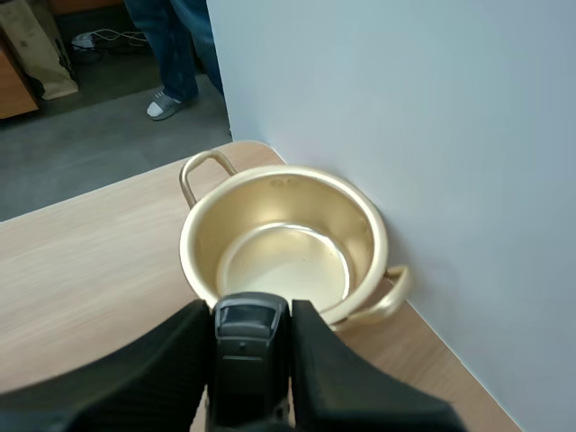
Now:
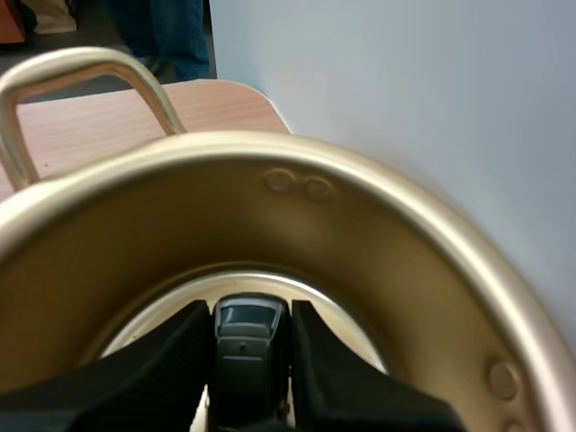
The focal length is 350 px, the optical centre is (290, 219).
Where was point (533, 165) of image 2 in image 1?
[369, 174]
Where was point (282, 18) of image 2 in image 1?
[274, 111]
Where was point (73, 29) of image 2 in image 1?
[75, 90]
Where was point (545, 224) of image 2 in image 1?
[377, 192]
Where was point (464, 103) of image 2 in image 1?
[349, 155]
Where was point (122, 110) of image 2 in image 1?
[194, 168]
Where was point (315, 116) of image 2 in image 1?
[298, 158]
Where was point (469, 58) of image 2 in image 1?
[347, 141]
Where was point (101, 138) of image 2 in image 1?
[189, 184]
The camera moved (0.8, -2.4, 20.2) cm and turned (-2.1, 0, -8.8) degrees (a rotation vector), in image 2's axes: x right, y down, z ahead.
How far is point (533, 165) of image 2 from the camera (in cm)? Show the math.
Match in image 1: (369, 174)
Lens distortion: small
With the camera's turn undone = (369, 174) rotated by (2.1, 0, 8.8) degrees = (376, 174)
Parallax in x = 376 - 533 = -157 px
Pixels from centre = 376 - 290 = 86 px
Depth = (focal length · move right - pixels from centre · move ahead) / parallax = (350 · 0.8 - 86 · 20.2) / (-157) = (280 - 1737.2) / (-157) = -1457.2 / (-157) = 9.3 cm
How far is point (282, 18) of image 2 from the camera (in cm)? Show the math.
Match in image 1: (274, 111)
Lens distortion: small
With the camera's turn undone = (274, 111) rotated by (2.1, 0, 8.8) degrees = (292, 96)
Parallax in y = 96 - 18 = 78 px
Pixels from centre = 96 - 219 = -123 px
Depth = (focal length · move down - pixels from centre · move ahead) / parallax = (350 · (-2.4) - (-123) · 20.2) / 78 = (-840 - (-2484.6)) / 78 = 1644.6 / 78 = 21.1 cm
